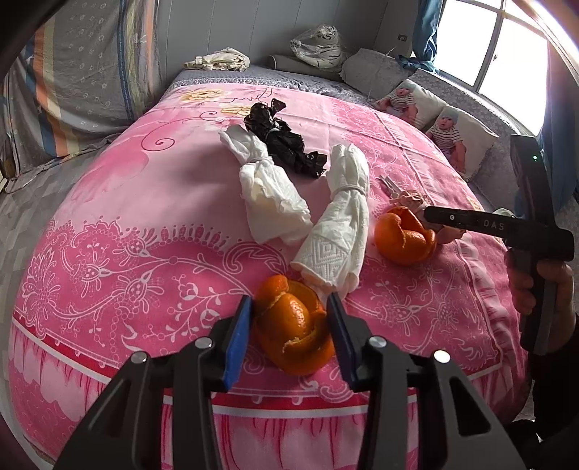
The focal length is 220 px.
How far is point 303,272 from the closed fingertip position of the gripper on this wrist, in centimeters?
2.2

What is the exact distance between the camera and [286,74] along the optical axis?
4.597 ft

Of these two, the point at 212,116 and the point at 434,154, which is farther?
the point at 434,154

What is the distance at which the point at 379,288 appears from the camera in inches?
6.64

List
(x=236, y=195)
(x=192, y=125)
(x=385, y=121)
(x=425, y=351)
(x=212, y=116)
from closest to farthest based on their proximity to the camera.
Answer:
1. (x=425, y=351)
2. (x=236, y=195)
3. (x=192, y=125)
4. (x=212, y=116)
5. (x=385, y=121)

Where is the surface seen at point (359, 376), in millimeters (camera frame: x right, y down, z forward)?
(23, 44, 63)

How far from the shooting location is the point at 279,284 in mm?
121

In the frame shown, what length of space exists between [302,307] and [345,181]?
4.83 inches

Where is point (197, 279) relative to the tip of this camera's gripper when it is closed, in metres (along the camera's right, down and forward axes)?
(-0.064, -0.012, 0.013)

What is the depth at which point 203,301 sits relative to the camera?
0.444 ft

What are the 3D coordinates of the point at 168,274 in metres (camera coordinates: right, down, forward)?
(-0.086, 0.020, 0.140)

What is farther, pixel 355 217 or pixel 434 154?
pixel 434 154

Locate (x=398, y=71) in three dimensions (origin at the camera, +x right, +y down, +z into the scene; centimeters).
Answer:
(88.5, -142.8, 123.2)

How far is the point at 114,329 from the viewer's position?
10.5 cm

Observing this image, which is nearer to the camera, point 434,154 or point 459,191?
point 459,191

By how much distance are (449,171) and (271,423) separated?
20.15 inches

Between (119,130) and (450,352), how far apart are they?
2.102m

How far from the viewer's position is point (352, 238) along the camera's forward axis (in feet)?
0.495

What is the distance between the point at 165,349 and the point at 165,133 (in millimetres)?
294

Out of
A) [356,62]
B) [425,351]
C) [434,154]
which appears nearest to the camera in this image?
[425,351]

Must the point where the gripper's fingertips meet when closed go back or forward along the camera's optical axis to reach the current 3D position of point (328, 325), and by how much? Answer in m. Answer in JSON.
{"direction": "back", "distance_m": 0.022}

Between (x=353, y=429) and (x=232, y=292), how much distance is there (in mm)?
118

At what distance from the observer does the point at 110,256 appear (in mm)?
136

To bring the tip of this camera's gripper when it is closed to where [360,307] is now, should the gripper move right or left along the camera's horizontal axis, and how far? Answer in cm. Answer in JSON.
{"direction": "right", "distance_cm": 5.3}

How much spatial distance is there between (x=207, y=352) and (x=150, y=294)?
0.087 metres

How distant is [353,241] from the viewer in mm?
150

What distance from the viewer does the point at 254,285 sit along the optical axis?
0.152 metres
